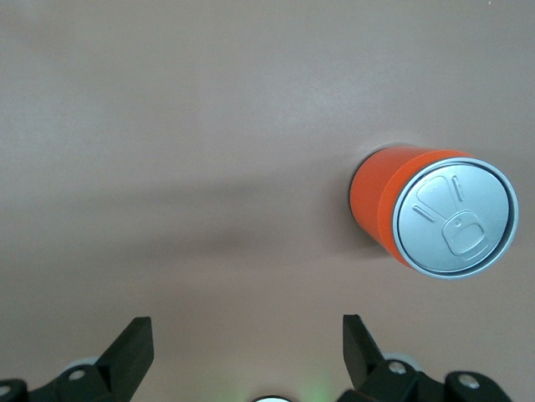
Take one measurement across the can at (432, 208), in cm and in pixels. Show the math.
True size ≈ 16.5 cm
Endpoints: (405, 263), (461, 151)
Size in the image = sqrt((461 - 405)^2 + (263 - 151)^2) = 125 px
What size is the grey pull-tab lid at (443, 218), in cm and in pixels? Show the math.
True size ≈ 16.6 cm
Endpoints: (394, 218), (517, 218)
Size in the image = 517 - 394 = 123 px
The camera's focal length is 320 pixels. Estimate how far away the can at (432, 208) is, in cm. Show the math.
Distance from the camera = focal length * true size / size in the image = 320 * 16.5 / 125 = 42.2 cm
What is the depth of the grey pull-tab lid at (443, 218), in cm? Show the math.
Distance from the camera = focal length * true size / size in the image = 320 * 16.6 / 123 = 43.2 cm
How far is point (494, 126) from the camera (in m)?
0.588
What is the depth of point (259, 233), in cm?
63.4
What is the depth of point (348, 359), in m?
0.143
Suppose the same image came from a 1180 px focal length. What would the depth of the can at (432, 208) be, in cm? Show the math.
Distance from the camera = focal length * true size / size in the image = 1180 * 16.5 / 125 = 155.8 cm
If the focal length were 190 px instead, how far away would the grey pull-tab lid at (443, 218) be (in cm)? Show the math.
Distance from the camera = focal length * true size / size in the image = 190 * 16.6 / 123 = 25.6 cm
